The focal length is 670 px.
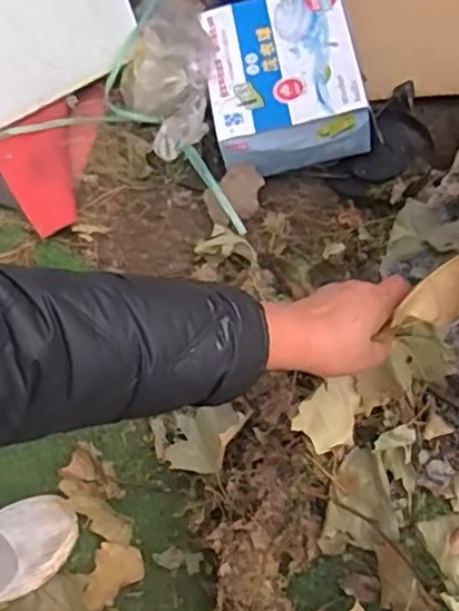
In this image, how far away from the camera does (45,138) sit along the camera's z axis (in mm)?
984

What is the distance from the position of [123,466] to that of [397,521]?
1.109ft

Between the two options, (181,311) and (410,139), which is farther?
(410,139)

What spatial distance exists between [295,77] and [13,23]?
0.36 m

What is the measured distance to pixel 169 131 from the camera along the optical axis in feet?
3.16

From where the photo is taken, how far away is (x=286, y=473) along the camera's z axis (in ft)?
2.40

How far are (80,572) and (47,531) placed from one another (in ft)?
0.21

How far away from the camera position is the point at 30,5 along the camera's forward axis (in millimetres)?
963

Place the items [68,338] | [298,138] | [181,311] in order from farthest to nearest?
1. [298,138]
2. [181,311]
3. [68,338]

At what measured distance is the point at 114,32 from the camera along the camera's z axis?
102.3 centimetres

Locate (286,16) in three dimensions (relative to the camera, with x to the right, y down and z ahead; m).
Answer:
(0.083, -0.383, 0.996)

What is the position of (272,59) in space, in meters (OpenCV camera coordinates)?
(0.062, -0.321, 0.973)

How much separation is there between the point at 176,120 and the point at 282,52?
0.17 metres

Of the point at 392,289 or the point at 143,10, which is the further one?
the point at 143,10

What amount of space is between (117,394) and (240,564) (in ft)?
1.14

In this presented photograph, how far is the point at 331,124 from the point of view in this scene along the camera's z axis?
0.91m

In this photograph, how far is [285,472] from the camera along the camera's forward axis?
0.73 metres

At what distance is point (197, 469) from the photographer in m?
0.76

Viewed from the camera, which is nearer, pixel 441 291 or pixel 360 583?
pixel 441 291

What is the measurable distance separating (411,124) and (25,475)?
2.324 feet

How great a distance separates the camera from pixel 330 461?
78.4 cm

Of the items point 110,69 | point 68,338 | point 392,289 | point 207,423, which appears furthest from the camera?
point 110,69

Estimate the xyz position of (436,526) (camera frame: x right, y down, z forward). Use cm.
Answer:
(19.5, 20.9, 59.5)
